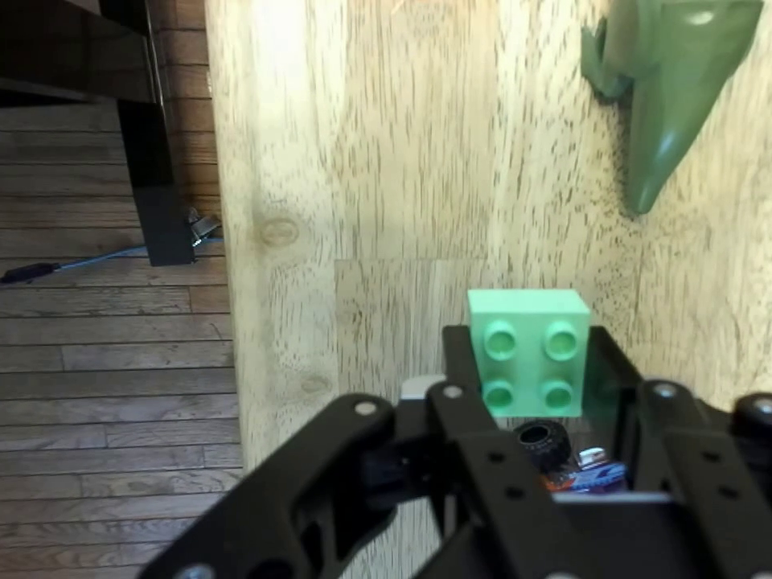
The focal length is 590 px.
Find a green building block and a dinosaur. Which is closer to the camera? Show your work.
Green building block: pixel (534, 355), depth ~ 15.9 cm
Dinosaur: pixel (675, 88), depth ~ 19.0 cm
Comparison: 15.9 < 19.0
Answer: green building block
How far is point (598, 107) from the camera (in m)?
0.238
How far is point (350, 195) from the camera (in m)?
0.239
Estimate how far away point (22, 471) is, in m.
1.276
